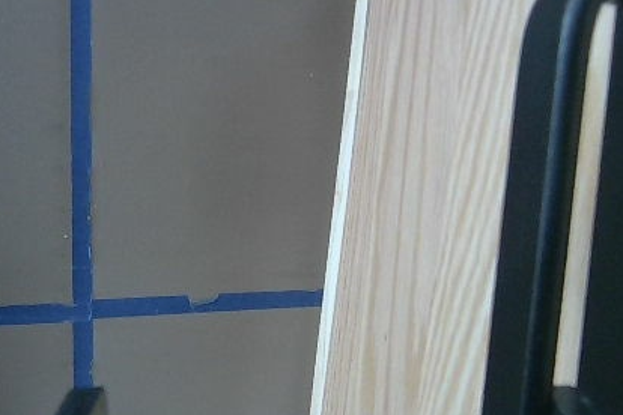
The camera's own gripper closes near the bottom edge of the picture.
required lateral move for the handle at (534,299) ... right
